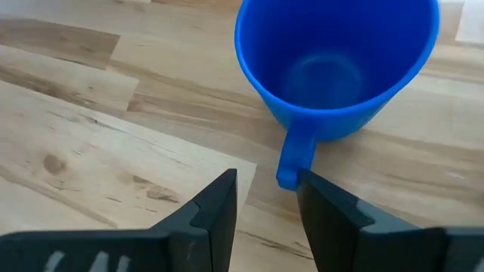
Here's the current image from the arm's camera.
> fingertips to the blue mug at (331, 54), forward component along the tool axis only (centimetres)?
9.9 cm
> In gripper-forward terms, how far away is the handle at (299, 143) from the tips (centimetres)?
1.8 cm
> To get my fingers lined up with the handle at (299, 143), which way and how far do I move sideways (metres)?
right: 0.016 m
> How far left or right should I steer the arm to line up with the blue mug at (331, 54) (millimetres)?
right: 52 mm
